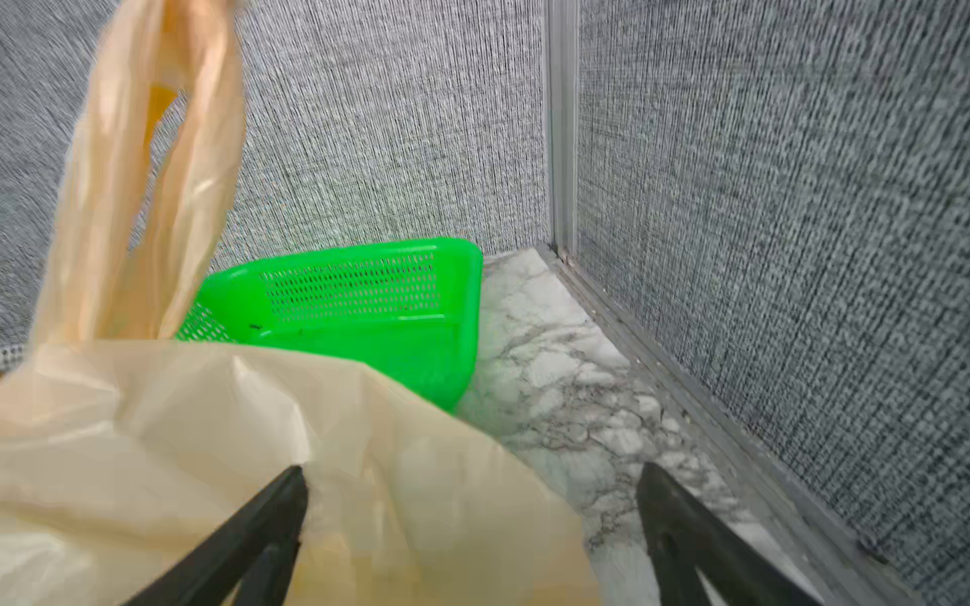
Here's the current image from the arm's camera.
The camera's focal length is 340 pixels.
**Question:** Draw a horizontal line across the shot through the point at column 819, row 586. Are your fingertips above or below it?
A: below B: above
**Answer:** B

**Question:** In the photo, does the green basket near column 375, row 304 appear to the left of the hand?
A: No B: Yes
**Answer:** B

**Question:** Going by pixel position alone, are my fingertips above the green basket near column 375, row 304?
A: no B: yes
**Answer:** A

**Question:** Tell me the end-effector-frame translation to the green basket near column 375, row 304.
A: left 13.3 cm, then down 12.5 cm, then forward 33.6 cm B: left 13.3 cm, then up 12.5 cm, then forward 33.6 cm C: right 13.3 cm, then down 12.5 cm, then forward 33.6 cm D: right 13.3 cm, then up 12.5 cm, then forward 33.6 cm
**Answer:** A

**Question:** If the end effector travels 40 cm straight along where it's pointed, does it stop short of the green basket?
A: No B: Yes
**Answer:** A

